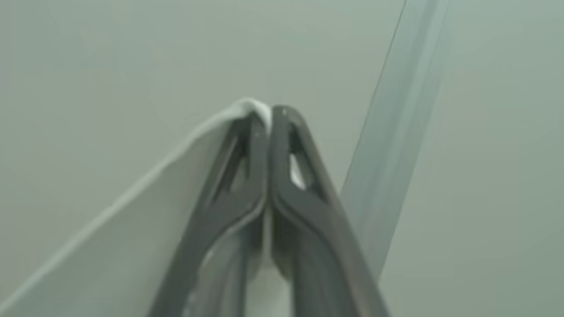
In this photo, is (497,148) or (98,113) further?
(497,148)

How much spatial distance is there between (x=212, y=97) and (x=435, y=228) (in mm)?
255

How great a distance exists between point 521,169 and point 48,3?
46.5cm

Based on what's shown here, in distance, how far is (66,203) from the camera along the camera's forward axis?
14.25 inches

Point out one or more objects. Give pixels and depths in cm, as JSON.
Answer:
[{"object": "silvery post", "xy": [436, 7], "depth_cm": 49.1}]

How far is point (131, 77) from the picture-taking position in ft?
1.235

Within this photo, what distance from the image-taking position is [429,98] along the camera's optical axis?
0.492 meters

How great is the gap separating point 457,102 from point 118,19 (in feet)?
1.058

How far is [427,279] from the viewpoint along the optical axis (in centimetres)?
52.1

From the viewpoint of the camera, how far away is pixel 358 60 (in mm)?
466

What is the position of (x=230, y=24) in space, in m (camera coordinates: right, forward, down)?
(-0.041, 0.409, -0.108)

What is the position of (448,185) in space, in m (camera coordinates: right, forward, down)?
(0.159, 0.513, 0.024)

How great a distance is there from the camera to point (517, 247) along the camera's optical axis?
0.542 metres

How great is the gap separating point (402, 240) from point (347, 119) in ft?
0.432

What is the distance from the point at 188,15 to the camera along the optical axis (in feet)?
1.288

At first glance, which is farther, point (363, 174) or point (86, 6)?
point (363, 174)

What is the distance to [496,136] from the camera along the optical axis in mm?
528

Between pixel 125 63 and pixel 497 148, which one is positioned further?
pixel 497 148
